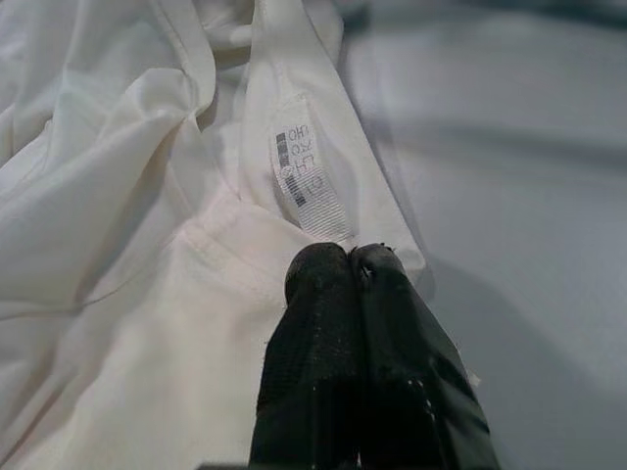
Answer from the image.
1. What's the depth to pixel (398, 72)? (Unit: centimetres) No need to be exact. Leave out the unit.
14
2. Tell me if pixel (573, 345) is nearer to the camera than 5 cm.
no
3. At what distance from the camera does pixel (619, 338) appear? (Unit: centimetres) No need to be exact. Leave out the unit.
9
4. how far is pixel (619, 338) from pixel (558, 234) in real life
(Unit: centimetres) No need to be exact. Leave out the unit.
3
